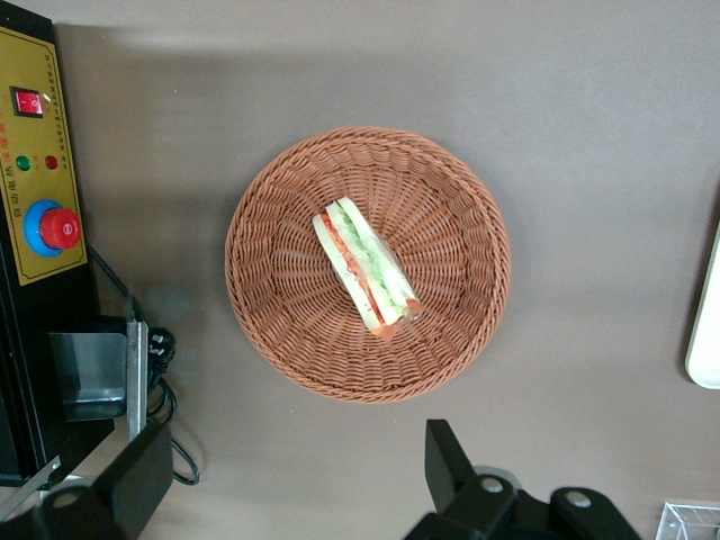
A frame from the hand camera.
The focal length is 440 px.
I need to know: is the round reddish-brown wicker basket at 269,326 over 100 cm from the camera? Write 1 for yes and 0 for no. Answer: 0
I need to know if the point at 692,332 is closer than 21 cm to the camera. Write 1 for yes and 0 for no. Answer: 0
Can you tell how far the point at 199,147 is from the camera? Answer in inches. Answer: roughly 18.9 in
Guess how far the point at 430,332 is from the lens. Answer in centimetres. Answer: roughly 50.3 cm
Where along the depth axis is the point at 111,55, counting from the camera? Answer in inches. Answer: roughly 18.1 in
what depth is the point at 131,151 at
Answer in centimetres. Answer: roughly 48.5 cm
